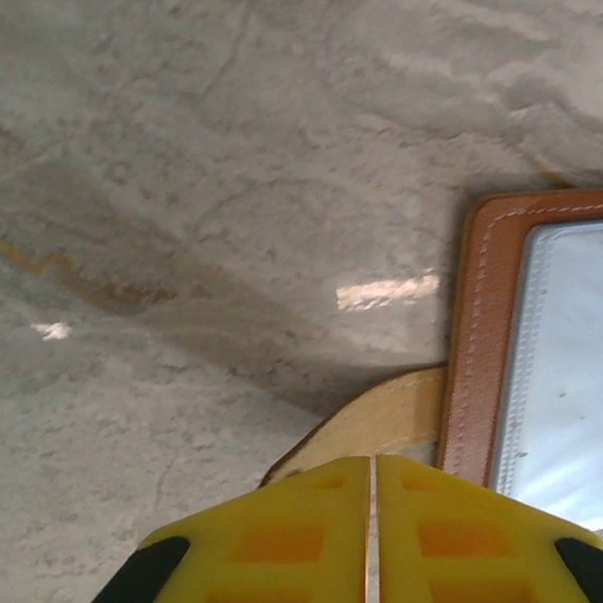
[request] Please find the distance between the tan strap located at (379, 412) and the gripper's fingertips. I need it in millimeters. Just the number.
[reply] 31
